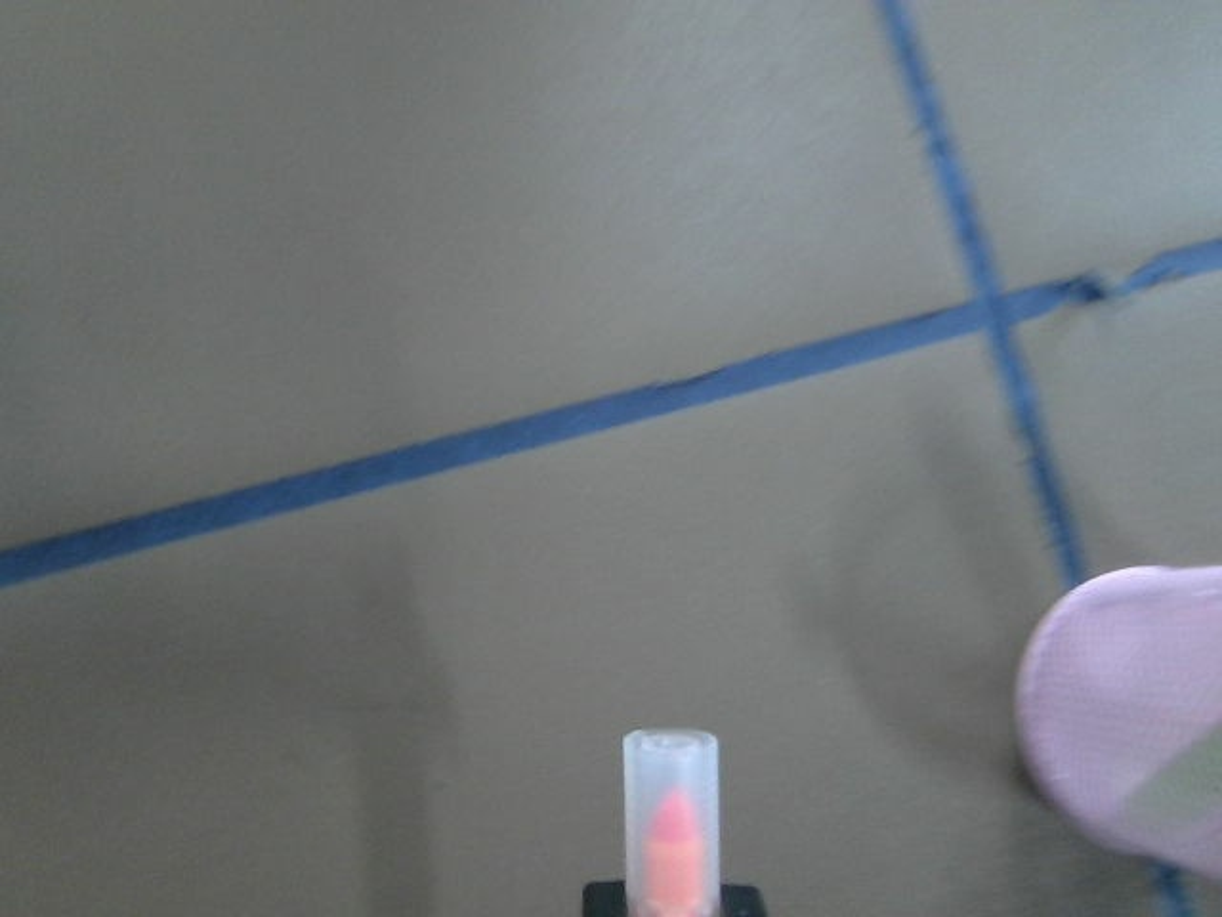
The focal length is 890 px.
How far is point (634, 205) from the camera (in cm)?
24.8
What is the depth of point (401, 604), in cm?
23.1
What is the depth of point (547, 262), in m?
0.245
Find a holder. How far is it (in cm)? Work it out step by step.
Position in the image: (1131, 715)
Edge pixels: (1118, 572), (1118, 849)
Size in pixels = 849 - 572 = 277 px
Real size ≈ 7.2 cm
Distance = focal length · real size / size in pixels = 890 · 7.2 / 277 = 23.1 cm
